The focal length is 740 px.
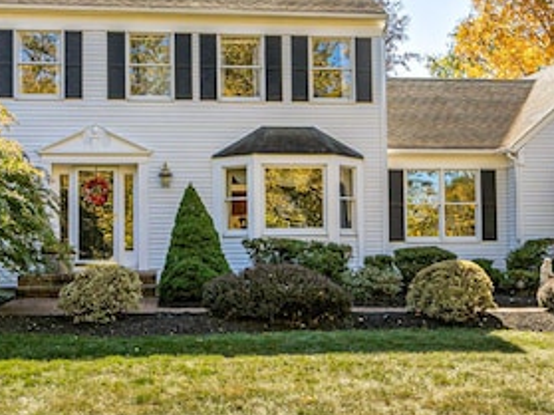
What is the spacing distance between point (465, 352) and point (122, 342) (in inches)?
152

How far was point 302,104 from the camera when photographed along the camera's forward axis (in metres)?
15.6

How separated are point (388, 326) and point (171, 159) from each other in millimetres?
6644

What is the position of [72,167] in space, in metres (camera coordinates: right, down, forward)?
(-4.16, -0.82, 14.85)

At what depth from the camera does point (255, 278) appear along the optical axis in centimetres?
1015

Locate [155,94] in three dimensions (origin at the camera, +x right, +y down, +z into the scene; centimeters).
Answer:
(-253, -237, 1515)

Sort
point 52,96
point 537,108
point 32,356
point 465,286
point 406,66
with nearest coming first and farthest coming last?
point 32,356
point 465,286
point 52,96
point 537,108
point 406,66

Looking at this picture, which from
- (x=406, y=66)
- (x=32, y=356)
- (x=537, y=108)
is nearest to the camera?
(x=32, y=356)

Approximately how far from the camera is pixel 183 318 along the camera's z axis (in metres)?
10.2

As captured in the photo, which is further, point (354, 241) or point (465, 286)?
point (354, 241)

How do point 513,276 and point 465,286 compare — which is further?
point 513,276

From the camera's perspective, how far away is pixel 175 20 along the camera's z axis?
49.7 feet

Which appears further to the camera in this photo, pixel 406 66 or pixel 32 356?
pixel 406 66

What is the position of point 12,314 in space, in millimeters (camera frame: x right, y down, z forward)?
(-3803, 1528, 10637)

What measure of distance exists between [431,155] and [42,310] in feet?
30.6

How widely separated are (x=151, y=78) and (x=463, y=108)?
7953mm

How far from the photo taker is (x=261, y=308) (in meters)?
9.87

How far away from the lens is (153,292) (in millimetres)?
13898

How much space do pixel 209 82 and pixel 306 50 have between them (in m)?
2.20

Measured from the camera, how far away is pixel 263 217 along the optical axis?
48.8 feet

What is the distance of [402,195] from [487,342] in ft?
25.5

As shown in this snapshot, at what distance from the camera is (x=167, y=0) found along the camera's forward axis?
15259 mm

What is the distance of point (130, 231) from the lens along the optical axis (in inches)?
591
